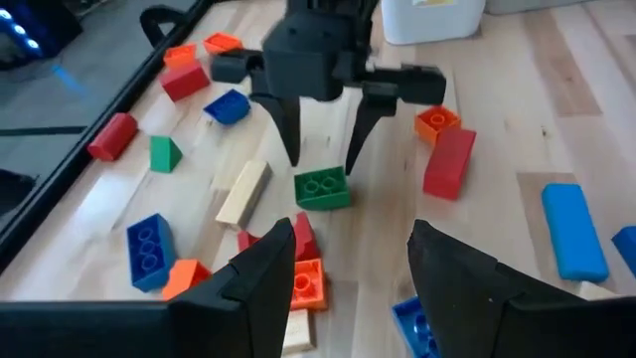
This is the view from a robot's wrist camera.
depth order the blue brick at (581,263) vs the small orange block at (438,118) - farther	the small orange block
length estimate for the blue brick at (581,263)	8 cm
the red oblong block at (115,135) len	7 cm
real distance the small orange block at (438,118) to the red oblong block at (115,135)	38 cm
